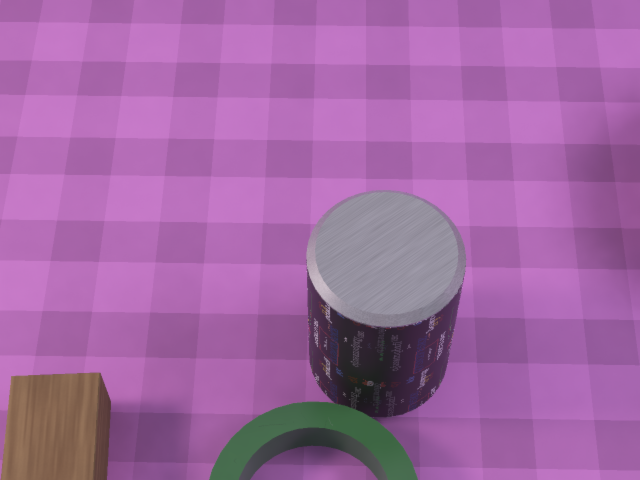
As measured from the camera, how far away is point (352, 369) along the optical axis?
0.58 meters

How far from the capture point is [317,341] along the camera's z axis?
23.35 inches

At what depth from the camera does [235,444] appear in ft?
1.96

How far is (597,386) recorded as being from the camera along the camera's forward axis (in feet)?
2.10

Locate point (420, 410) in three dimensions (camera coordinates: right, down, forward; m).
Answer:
(0.053, 0.089, 0.633)

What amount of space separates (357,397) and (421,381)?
3.4 centimetres

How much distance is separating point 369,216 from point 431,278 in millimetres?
43

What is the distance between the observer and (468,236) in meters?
0.69

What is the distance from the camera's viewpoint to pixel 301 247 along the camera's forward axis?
68.6cm

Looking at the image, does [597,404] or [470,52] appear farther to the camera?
[470,52]

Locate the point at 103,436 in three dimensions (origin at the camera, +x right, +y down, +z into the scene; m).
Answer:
(-0.109, 0.099, 0.608)

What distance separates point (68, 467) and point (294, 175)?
225 mm

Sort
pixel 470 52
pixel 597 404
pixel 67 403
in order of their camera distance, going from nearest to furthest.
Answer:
pixel 67 403
pixel 597 404
pixel 470 52

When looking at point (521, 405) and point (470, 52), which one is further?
point (470, 52)

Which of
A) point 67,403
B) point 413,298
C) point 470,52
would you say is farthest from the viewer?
point 470,52

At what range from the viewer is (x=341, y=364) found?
586mm

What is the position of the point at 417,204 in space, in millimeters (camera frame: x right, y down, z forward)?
(46, -17, 569)

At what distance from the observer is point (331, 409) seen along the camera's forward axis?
0.61 meters

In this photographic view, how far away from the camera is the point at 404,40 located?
76.7 centimetres

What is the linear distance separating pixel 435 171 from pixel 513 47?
0.11m

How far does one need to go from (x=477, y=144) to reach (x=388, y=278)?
0.20 metres

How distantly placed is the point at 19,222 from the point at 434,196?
9.48 inches
